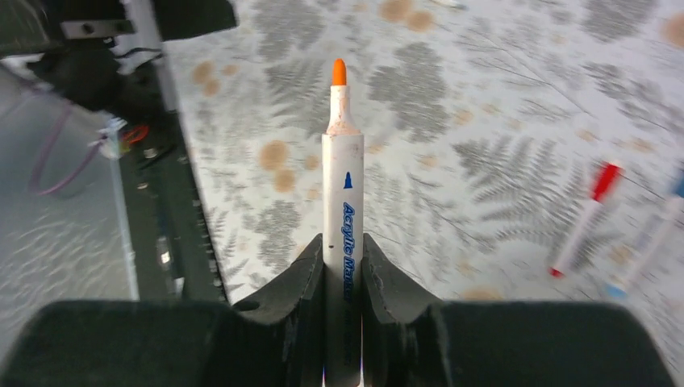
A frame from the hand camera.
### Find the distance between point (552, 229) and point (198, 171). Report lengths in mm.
423

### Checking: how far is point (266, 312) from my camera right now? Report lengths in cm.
7.1

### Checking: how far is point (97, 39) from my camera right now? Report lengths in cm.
23.4

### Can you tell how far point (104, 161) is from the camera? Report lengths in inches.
21.8

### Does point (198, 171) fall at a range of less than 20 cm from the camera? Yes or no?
No

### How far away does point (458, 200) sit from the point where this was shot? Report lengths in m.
0.337

